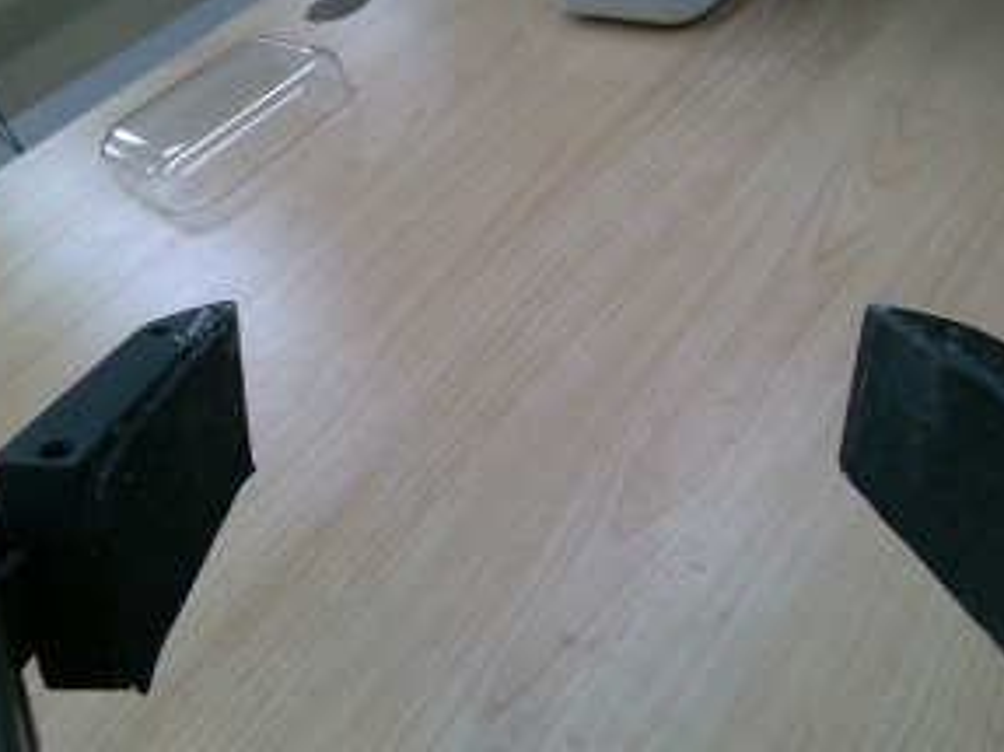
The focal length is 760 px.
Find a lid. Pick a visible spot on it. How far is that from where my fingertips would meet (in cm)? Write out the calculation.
Where the fingertips would meet: at (536, 346), depth ≈ 11.2 cm
Lid: at (225, 124), depth ≈ 41.1 cm
Forward = object depth − fingertip depth = 41.1 − 11.2 = 29.9 cm
Right of the fingertips ≈ -14.2 cm
Down from the fingertips ≈ -11.5 cm
Distance = √(forward² + right² + down²) = √(29.9² + (-14.2)² + (-11.5)²) = 35.0 cm
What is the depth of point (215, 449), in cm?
8.9
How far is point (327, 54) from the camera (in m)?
0.429
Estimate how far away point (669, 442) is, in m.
0.233
